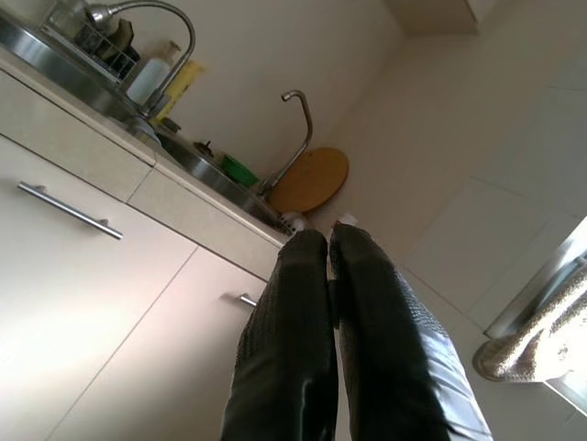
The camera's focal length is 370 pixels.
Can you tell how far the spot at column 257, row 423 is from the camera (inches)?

2.3

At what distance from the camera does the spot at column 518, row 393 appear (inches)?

21.2

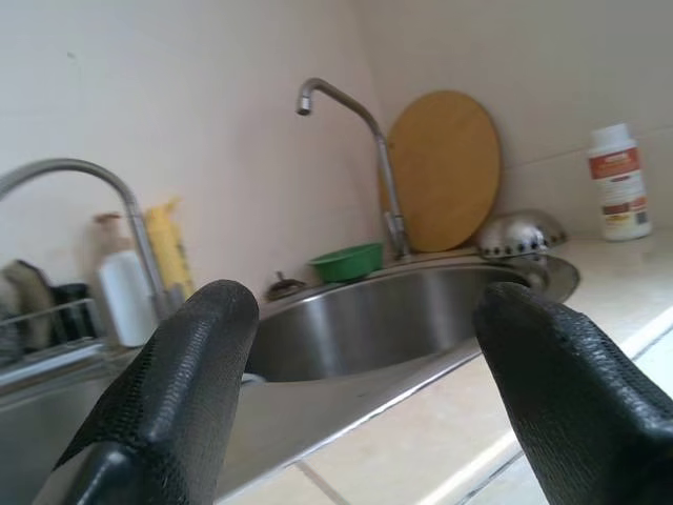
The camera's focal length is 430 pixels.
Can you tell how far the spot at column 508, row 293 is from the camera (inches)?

3.5

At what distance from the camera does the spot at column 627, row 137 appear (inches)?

19.0

